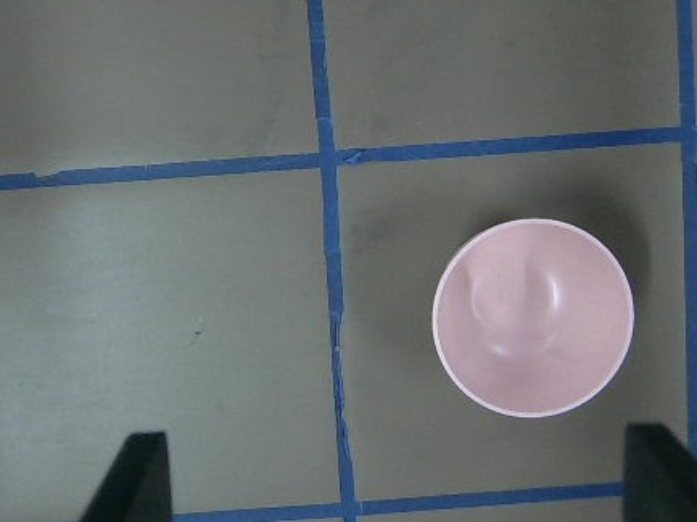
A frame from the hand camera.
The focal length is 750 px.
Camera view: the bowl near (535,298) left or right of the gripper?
Right.
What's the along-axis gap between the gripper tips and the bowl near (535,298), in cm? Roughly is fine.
Approximately 32 centimeters.
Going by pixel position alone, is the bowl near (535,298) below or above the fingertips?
Above.
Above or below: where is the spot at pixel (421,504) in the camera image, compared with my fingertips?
Below.
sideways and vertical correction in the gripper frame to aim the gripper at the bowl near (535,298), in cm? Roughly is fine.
11 centimeters right / 5 centimeters down.
